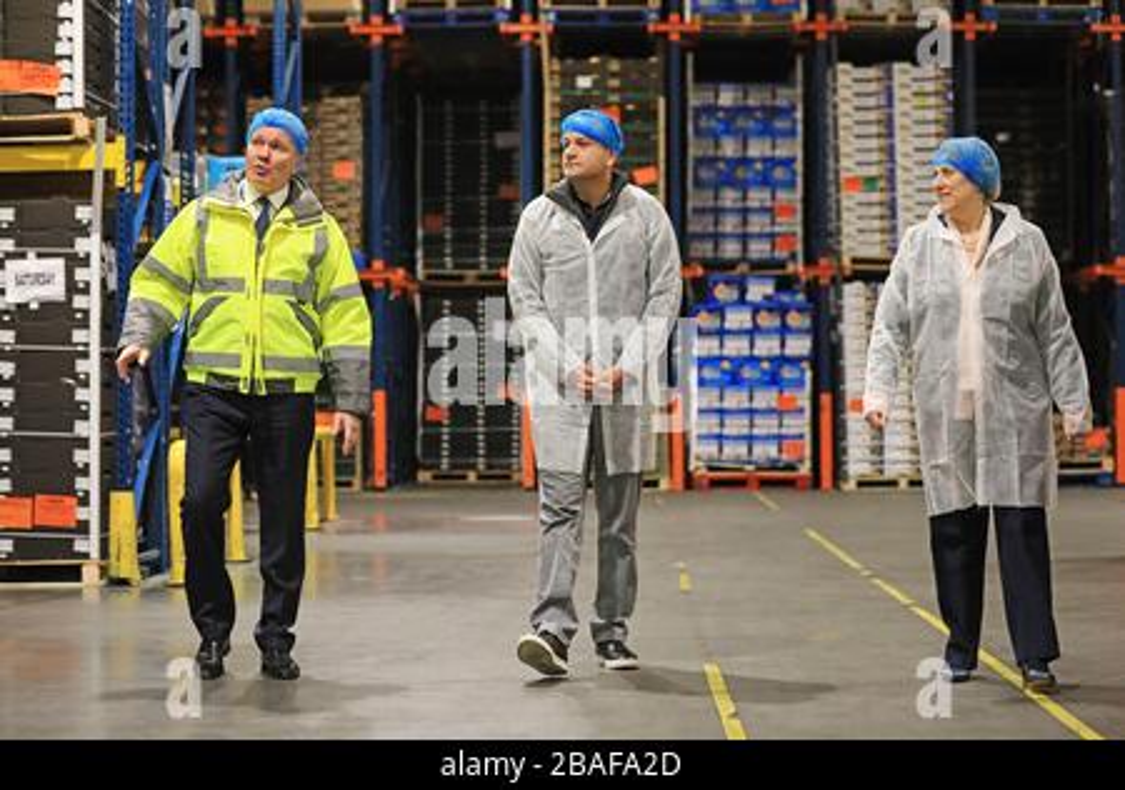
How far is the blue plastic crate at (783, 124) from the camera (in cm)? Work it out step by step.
Endpoints: (784, 104), (784, 138)
Physical size ≈ 34.4 cm
Size in pixels = 138 - 104 = 34 px
Focal length ≈ 1850 px
Distance from the camera = focal length · physical size / size in pixels = 1850 · 34.4 / 34 = 1871.8 cm
